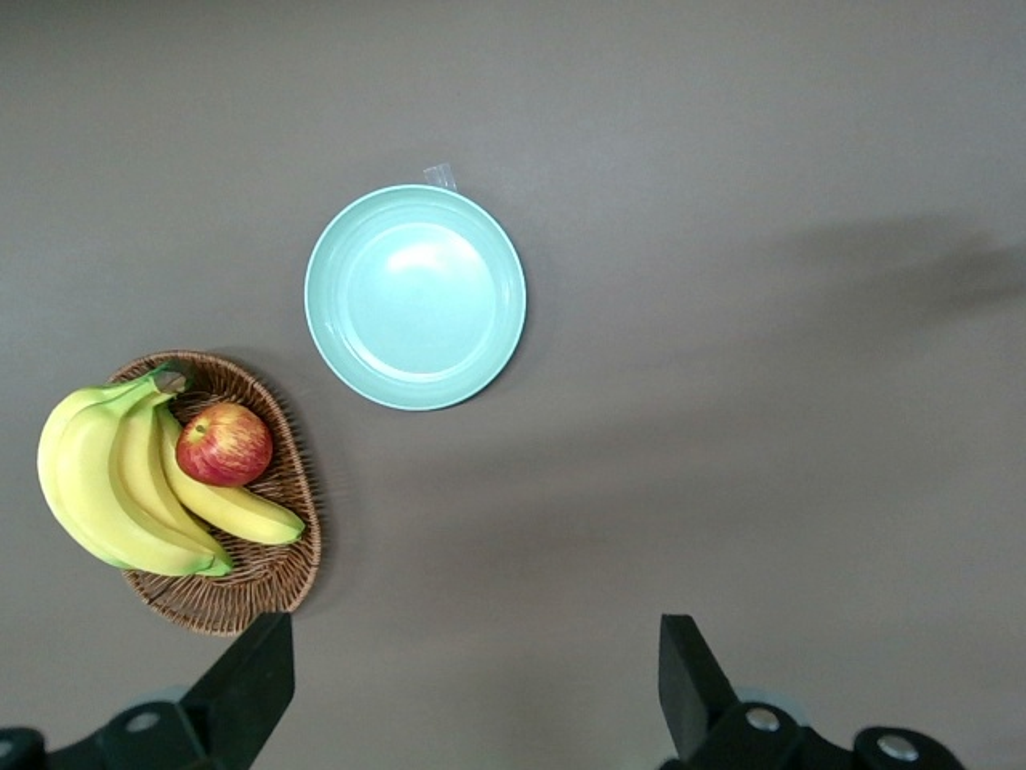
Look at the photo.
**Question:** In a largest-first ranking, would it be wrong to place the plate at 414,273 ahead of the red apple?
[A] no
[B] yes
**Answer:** [A]

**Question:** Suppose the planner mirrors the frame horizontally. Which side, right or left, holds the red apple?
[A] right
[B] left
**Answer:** [A]

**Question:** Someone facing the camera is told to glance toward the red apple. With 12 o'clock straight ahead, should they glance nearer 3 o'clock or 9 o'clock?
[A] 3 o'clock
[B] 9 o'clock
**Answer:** [A]

